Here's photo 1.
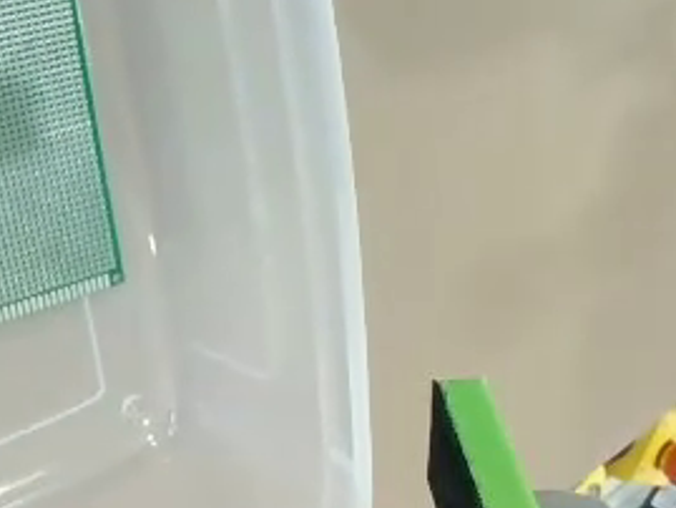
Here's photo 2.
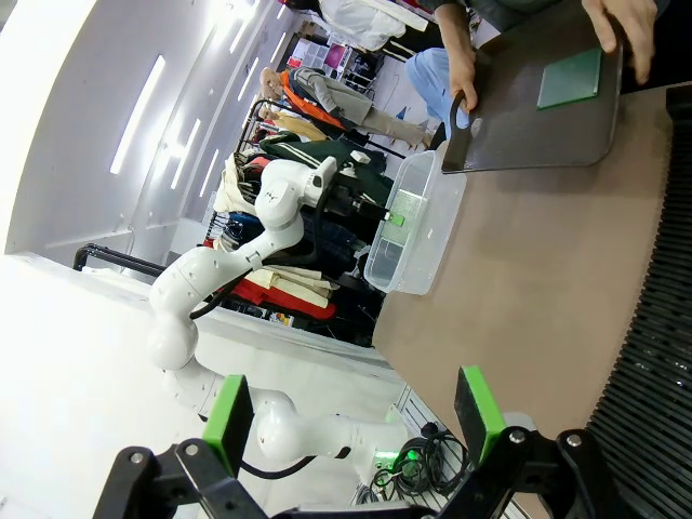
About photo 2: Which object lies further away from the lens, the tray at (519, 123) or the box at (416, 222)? Between the box at (416, 222) and the tray at (519, 123), the one that lies farther from the camera is the box.
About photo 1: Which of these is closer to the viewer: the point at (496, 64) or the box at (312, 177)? Looking at the point at (496, 64) and the box at (312, 177), what sits nearer the lens is the box at (312, 177).
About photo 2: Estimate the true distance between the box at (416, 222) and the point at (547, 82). Going straight from the box at (416, 222) to the point at (547, 82) covers 15.4 inches.
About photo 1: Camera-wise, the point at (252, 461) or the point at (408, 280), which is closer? Of the point at (252, 461) and the point at (408, 280), the shallower in depth is the point at (252, 461).
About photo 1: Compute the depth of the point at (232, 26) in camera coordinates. Relative to the camera, the point at (232, 26) sits at a depth of 10.0 inches.
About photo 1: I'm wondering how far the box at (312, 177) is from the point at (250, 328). Going straight from the point at (250, 328) to the box at (312, 177) covers 3.2 inches.
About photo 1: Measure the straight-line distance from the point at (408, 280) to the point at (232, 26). From the point at (408, 280) to the point at (232, 26) it is 7.4 inches.
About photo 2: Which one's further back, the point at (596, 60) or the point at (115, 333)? Measured from the camera, the farther of the point at (596, 60) and the point at (115, 333) is the point at (115, 333).
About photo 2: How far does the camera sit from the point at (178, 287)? The point at (178, 287) appears at a camera distance of 31.0 inches.
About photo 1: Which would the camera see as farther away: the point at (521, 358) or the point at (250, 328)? Looking at the point at (521, 358) and the point at (250, 328), the one further back is the point at (521, 358).
